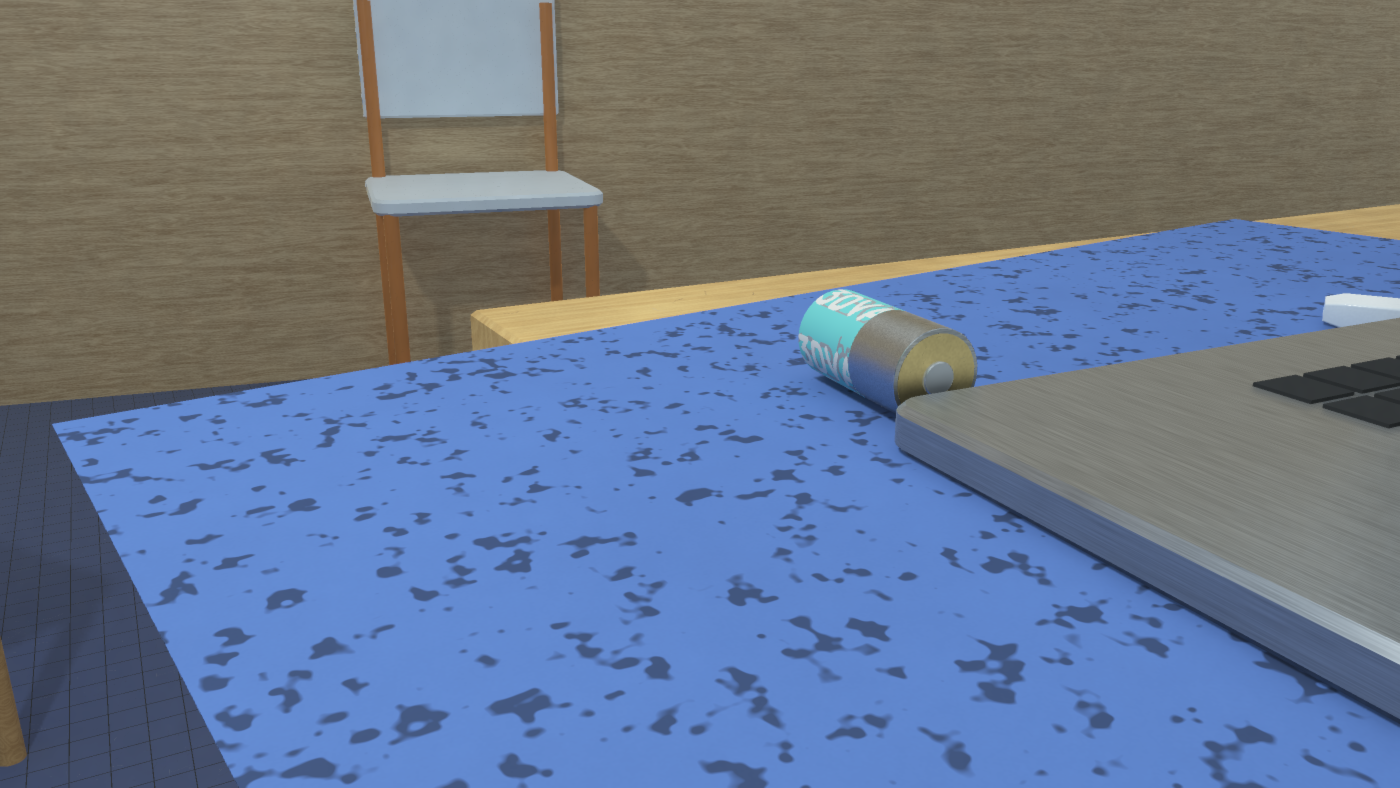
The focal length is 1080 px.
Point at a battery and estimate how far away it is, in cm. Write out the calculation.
Pixel: (883, 349)
Edges: (870, 399), (903, 311)
Span in the image = sqrt((903 - 870)^2 + (399 - 311)^2) = 94 px
Physical span: about 2.5 cm
Distance = focal length * physical span / span in the image = 1080 * 2.5 / 94 = 28.7 cm
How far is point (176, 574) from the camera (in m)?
0.200
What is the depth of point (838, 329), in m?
0.295
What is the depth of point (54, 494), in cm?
184.4
